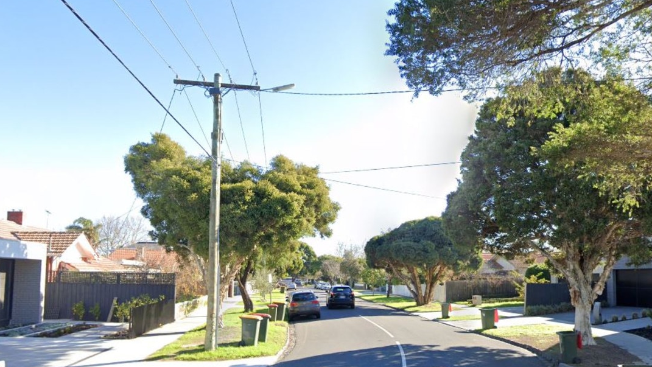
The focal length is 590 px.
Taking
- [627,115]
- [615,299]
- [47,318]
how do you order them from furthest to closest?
[615,299] → [47,318] → [627,115]

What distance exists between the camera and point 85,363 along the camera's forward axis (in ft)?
45.5

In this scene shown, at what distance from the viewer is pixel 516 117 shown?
17.0m

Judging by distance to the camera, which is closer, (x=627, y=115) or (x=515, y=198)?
(x=627, y=115)

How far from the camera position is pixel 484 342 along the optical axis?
1895 cm

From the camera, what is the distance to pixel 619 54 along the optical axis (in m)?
10.8

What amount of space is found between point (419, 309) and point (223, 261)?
1850 cm

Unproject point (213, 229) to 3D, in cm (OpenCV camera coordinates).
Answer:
(-296, 121, 1547)

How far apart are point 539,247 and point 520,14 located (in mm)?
10255

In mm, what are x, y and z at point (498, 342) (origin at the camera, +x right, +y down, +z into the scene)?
(5703, 5240, 19254)

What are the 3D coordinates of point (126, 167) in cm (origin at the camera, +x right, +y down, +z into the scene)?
(-921, -73, 2724)

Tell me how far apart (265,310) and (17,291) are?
34.8 feet

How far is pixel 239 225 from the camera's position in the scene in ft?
63.3

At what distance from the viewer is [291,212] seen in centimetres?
1976

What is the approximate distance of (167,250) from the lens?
1010 inches

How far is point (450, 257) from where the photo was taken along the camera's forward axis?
123 ft

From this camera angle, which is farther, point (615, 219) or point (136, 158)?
point (136, 158)

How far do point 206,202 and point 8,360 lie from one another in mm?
7470

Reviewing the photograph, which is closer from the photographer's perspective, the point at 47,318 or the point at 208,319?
the point at 208,319

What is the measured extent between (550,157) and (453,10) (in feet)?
15.7

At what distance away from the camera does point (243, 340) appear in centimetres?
1697

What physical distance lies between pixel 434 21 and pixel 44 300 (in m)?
20.9

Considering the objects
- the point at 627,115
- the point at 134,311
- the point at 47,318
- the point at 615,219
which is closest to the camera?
the point at 627,115
